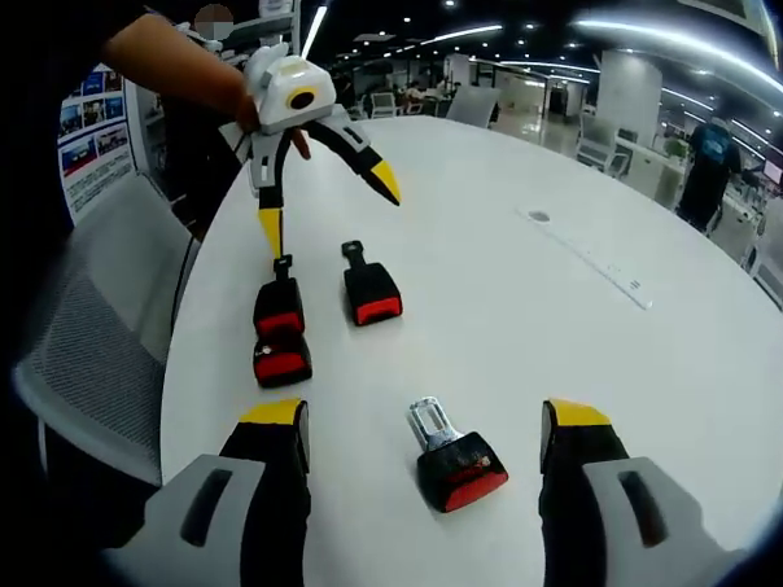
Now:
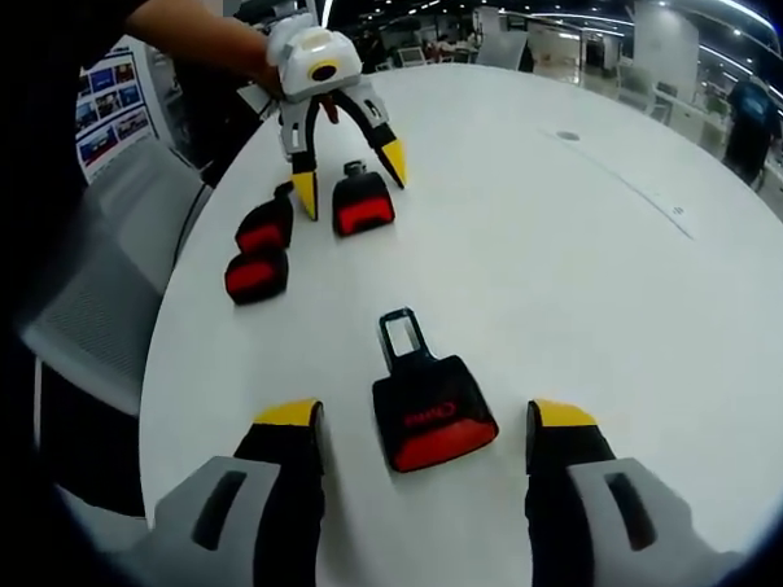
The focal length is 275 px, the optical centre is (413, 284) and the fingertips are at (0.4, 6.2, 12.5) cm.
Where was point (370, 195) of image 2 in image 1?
[380, 288]
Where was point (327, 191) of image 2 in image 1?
[329, 272]
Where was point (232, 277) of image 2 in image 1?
[262, 365]
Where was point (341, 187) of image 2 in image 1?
[352, 278]
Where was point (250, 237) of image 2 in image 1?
[270, 323]
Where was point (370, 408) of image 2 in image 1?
[411, 478]
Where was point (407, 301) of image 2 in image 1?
[429, 391]
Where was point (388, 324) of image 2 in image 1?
[417, 411]
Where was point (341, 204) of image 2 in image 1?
[357, 299]
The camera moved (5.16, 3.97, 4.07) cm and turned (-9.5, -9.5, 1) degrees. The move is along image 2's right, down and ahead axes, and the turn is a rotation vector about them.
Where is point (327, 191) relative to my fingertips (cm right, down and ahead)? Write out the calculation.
In image 1: (329, 272)
Lens distortion: too large to triangulate
Depth: about 30.2 cm
Right of the camera: about -10.3 cm
Down from the camera: about -11.1 cm
From the fingertips = (right, down, depth) - fingertips = (-10.3, -11.1, 30.2) - (0.4, 6.2, 12.5) = (-10.7, -17.3, 17.7) cm
Between the fingers? no
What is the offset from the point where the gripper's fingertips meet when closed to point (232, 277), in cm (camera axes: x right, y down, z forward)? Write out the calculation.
In image 1: (262, 365)
Lens distortion: too large to triangulate
Depth: about 18.0 cm
Right of the camera: about -14.1 cm
Down from the camera: about -0.5 cm
From the fingertips = (right, down, depth) - fingertips = (-14.1, -0.5, 18.0) - (0.4, 6.2, 12.5) = (-14.5, -6.7, 5.5) cm
Between the fingers? no
